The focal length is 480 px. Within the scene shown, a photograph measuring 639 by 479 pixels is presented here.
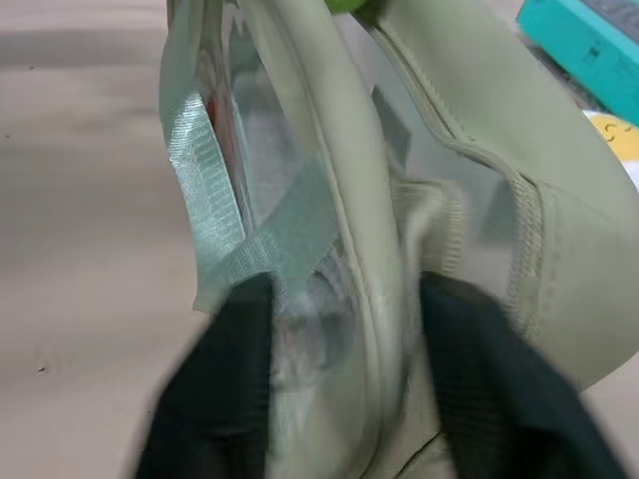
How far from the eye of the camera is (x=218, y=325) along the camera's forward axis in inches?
3.01

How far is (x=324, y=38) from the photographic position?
0.107 metres

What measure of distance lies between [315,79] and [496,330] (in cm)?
6.4

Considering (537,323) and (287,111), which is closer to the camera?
(537,323)

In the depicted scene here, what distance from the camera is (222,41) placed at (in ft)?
0.559

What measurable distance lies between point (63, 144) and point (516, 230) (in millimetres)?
303

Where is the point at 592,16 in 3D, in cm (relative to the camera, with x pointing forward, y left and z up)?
(46.5, -26.1, 21.4)

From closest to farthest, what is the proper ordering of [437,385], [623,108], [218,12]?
[437,385], [218,12], [623,108]

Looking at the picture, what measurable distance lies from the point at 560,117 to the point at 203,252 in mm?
133

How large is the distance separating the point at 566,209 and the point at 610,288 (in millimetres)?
20

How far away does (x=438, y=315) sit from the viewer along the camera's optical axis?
82 millimetres

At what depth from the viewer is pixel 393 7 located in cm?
14.6

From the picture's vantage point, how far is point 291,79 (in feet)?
0.391

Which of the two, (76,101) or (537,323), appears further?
(76,101)

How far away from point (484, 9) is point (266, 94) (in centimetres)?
6.4

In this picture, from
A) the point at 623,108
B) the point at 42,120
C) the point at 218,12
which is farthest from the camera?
the point at 623,108

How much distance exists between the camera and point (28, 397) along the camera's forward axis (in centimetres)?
19.8

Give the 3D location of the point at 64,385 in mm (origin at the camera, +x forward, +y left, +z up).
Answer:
(205, 111, -64)

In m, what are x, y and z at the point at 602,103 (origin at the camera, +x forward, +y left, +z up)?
(0.441, -0.255, 0.123)

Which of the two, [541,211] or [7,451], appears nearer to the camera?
[541,211]

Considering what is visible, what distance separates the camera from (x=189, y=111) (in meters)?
0.197

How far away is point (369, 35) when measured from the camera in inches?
5.89

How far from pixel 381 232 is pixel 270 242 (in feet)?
0.151
